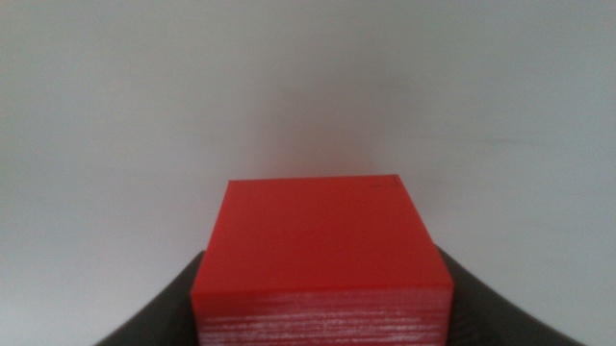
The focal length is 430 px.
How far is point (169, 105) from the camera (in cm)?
13.1
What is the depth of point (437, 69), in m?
0.135
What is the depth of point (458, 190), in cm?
15.3
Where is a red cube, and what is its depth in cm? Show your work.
Pixel: (323, 274)
Edge pixels: (202, 260), (441, 259)
Apparent size = sqrt((441 - 202)^2 + (260 - 259)^2) = 239 px
Real size ≈ 5.3 cm
Distance from the camera = focal length * real size / apparent size = 430 * 5.3 / 239 = 9.5 cm
